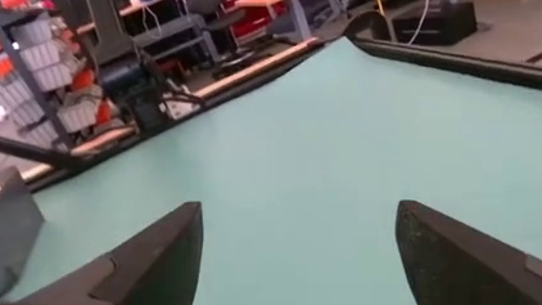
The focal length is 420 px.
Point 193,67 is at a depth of three hundred seventy-six centimetres.
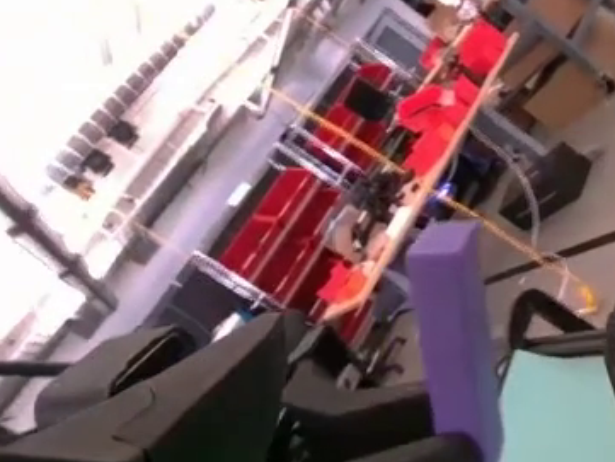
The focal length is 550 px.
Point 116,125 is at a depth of four hundred twenty-six centimetres.
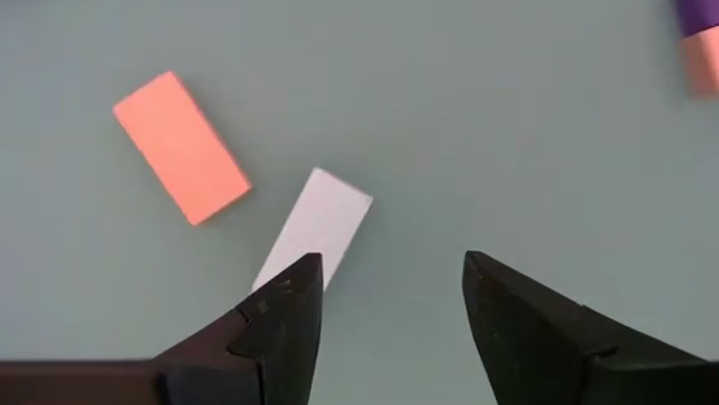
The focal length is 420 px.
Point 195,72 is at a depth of eighteen centimetres.
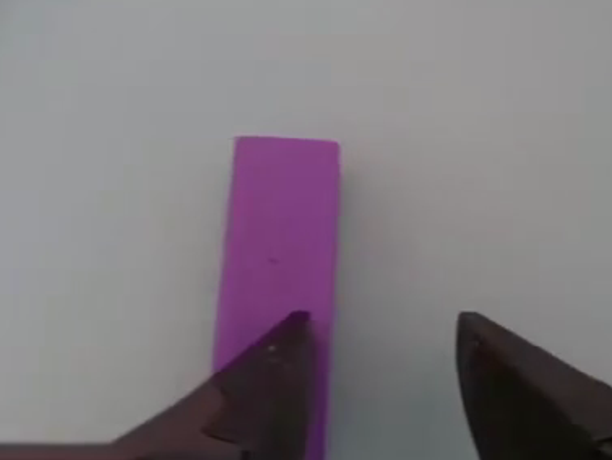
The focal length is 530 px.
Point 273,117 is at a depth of thirteen centimetres.
